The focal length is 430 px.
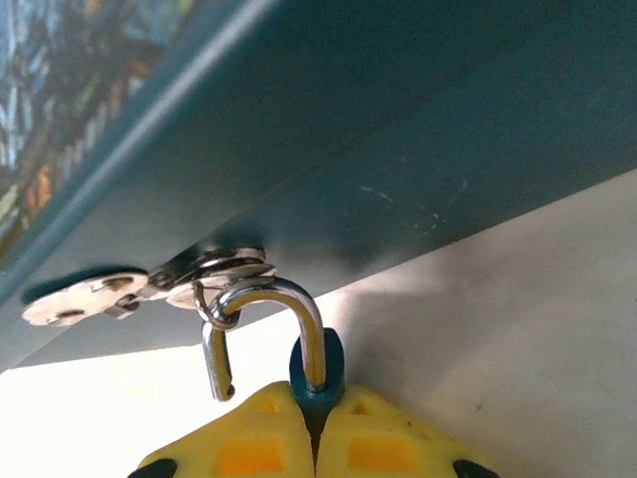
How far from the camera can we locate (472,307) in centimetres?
8.8

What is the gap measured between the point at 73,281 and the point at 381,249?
5.5 centimetres

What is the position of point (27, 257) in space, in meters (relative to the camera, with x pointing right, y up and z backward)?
(-0.036, -0.002, -0.052)

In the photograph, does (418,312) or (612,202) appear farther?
(418,312)

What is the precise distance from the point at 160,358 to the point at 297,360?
9.8 cm

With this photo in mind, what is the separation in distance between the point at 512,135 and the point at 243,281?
48 millimetres

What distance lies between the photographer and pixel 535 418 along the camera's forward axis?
78mm

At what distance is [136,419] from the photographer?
0.174m

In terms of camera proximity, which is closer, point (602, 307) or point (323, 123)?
point (323, 123)

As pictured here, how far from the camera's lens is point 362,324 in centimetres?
10.5

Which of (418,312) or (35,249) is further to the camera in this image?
(418,312)

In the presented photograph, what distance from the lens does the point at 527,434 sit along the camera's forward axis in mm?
79

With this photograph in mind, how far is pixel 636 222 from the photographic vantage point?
71 mm

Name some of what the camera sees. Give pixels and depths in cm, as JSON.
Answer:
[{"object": "small blue padlock", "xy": [317, 374], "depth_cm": 8.2}]

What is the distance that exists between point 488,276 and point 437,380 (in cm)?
2.5

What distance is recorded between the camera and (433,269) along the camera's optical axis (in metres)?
0.094

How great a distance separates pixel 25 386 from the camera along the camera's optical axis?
273 mm

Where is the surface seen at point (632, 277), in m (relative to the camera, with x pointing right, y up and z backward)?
(0.052, -0.006, -0.070)
